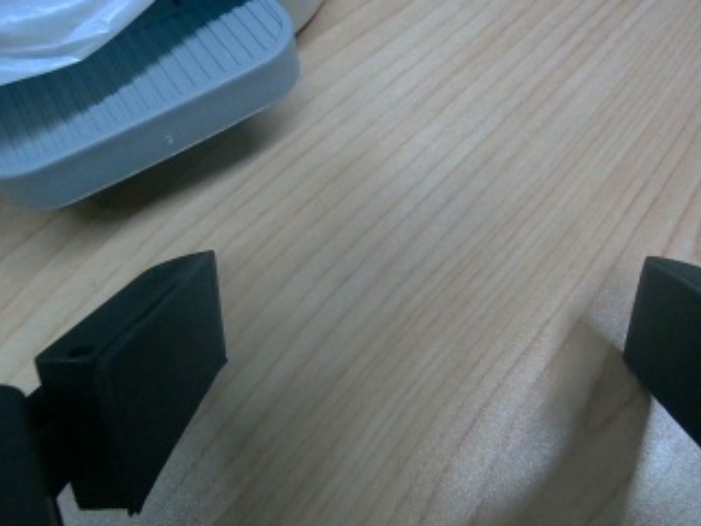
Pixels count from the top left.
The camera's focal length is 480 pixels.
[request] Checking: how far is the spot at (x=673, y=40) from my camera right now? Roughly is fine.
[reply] That's 13 cm.
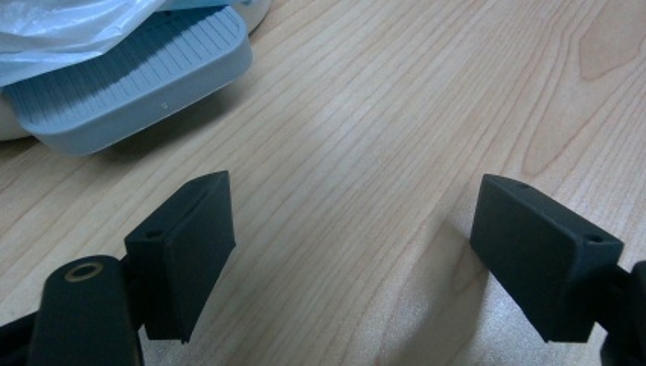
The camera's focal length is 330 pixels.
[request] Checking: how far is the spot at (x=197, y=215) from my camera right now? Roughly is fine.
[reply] That's 7 cm.
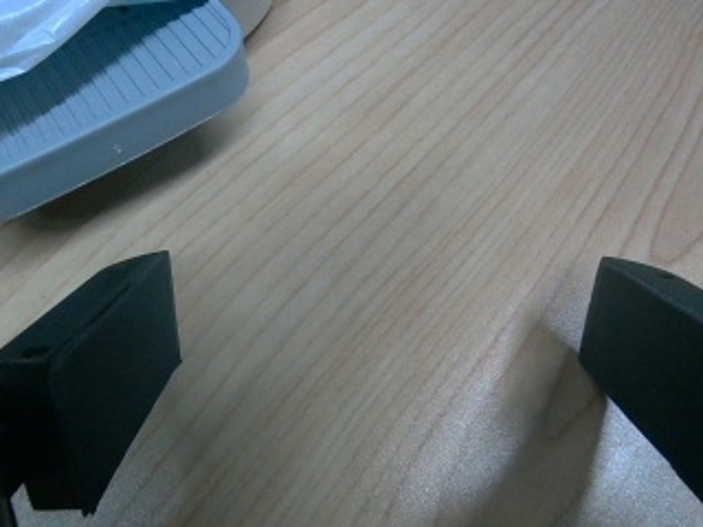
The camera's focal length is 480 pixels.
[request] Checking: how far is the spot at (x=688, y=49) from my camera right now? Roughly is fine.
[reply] That's 14 cm.
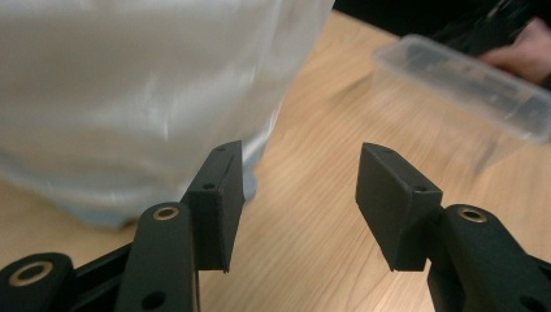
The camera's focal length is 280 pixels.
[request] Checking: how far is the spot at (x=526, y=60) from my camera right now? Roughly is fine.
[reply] That's 32 cm.
